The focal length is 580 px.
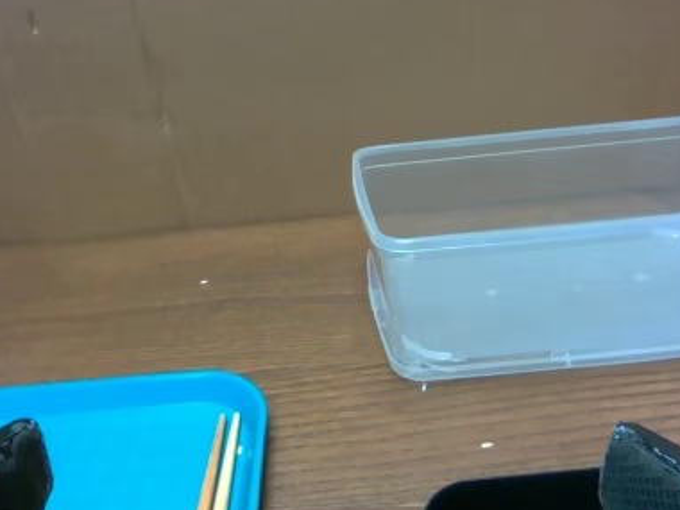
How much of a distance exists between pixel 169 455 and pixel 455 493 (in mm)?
174

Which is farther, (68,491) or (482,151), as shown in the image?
(482,151)

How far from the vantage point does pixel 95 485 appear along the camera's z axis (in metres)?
0.325

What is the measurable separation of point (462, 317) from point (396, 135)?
10.86 inches

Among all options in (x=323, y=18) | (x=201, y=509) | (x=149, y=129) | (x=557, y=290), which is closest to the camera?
(x=201, y=509)

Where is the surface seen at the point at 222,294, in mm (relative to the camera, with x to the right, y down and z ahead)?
(-103, 34, 509)

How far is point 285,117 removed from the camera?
57.6cm

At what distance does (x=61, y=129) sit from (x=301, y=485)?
44.6cm

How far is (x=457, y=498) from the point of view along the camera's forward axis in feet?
0.838

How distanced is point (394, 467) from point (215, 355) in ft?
0.551

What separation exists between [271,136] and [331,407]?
12.24 inches

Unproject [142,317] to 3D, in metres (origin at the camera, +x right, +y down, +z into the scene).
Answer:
(-0.167, 0.053, 0.486)

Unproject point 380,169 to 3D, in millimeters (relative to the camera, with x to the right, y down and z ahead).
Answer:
(33, -71, 476)

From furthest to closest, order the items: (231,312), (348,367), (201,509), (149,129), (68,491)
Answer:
(149,129) > (231,312) > (348,367) > (68,491) > (201,509)

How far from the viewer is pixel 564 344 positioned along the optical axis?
0.382 meters

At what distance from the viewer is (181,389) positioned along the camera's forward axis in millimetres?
377

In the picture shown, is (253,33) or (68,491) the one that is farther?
(253,33)

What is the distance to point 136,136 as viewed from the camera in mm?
581

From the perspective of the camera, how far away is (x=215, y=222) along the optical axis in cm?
63.4

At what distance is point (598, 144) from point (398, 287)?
25.3 cm

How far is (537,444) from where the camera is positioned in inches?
13.03

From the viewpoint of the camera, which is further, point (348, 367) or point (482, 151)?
point (482, 151)

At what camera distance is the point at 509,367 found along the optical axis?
0.382m
